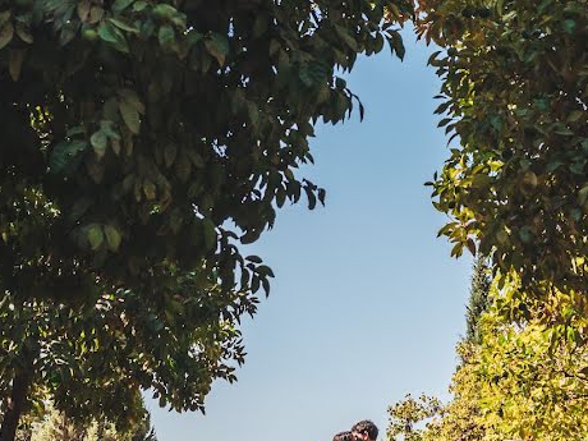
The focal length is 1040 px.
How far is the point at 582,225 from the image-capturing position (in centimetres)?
823

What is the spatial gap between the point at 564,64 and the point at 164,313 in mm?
4048

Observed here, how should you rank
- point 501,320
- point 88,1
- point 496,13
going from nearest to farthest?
point 88,1 < point 496,13 < point 501,320

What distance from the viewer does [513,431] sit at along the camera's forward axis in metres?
14.3

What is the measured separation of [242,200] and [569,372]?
7.90 metres

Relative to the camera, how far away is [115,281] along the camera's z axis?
7644mm

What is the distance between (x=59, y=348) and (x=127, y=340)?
115cm

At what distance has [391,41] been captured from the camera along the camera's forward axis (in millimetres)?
7510

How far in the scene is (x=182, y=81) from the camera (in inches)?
247

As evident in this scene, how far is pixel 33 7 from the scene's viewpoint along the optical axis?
18.6 ft

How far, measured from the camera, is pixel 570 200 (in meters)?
8.00

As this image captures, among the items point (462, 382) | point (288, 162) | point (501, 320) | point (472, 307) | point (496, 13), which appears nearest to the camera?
point (288, 162)

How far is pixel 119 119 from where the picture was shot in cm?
578

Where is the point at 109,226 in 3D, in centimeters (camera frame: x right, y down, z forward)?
(-103, 3, 590)

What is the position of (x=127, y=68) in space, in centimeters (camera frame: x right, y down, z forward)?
(-98, -90, 622)

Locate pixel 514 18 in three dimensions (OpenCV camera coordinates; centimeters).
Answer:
(187, -171, 868)

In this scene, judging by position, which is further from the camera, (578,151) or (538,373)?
(538,373)

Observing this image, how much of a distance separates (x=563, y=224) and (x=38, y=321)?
24.8 feet

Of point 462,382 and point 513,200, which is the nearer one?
point 513,200

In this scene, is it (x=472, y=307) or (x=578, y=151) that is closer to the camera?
(x=578, y=151)

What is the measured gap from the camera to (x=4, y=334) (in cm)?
1316

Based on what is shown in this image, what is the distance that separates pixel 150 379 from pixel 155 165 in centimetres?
1147

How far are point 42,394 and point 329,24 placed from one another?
573 inches
